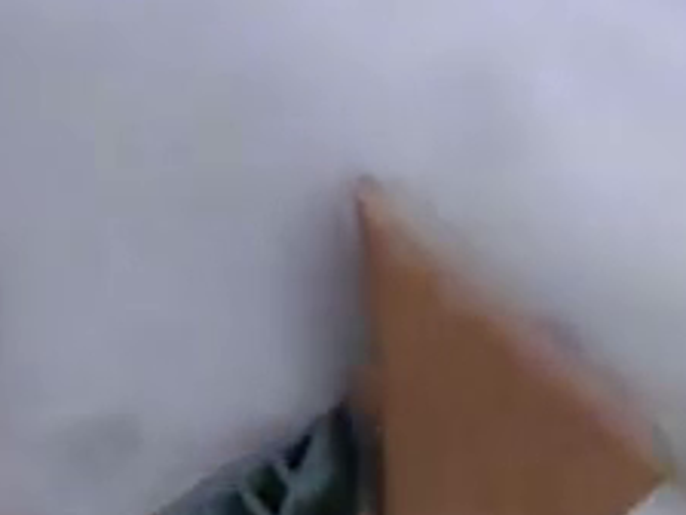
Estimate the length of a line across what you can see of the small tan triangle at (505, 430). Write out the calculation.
Real size ≈ 2.2 cm
Edges: (370, 445), (638, 417)
Size in the image = √((638 - 370)² + (445 - 417)²) = 269 px
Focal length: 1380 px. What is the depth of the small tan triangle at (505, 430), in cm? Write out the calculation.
Distance from the camera = focal length · real size / size in the image = 1380 · 2.2 / 269 = 11.3 cm
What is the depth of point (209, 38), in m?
0.10
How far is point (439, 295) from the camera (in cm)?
10.8
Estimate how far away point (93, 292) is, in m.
0.11
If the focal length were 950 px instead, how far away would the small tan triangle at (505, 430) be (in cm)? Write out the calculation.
Distance from the camera = focal length · real size / size in the image = 950 · 2.2 / 269 = 7.8 cm
